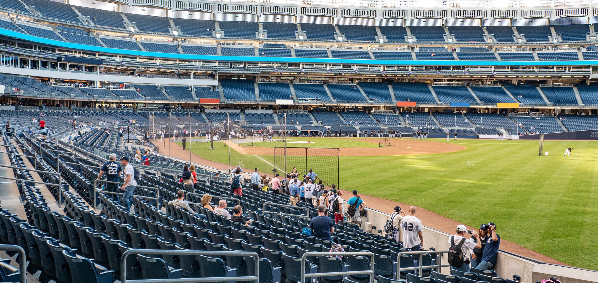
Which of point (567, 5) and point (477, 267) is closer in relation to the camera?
point (477, 267)

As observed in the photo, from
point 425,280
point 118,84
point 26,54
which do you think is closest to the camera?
point 425,280

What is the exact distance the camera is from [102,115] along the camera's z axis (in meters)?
55.2

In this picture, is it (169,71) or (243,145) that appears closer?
(243,145)

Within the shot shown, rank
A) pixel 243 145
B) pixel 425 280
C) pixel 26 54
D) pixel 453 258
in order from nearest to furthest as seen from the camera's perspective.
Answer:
1. pixel 425 280
2. pixel 453 258
3. pixel 243 145
4. pixel 26 54

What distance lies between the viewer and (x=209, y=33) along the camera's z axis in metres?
79.6

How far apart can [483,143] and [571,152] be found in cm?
1330

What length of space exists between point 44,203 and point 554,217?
1715 centimetres

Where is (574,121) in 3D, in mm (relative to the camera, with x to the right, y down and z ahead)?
(48943, -3538, 70375)

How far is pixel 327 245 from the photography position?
832cm

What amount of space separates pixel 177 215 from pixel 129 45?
70540 mm

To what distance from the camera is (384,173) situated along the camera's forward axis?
26.7 metres

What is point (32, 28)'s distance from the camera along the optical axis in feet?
199

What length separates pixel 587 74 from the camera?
2923 inches

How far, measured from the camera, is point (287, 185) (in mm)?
19469

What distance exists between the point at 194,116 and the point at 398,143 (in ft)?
113

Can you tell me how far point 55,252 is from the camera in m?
5.25

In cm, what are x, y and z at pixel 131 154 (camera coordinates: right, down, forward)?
(-1123, 84, 2653)

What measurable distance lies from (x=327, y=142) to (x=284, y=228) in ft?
141

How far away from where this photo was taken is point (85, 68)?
222 feet

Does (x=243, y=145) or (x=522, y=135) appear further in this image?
(x=522, y=135)

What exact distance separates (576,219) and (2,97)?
202 ft

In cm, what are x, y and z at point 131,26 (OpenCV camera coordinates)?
(-3178, -2188, 7506)
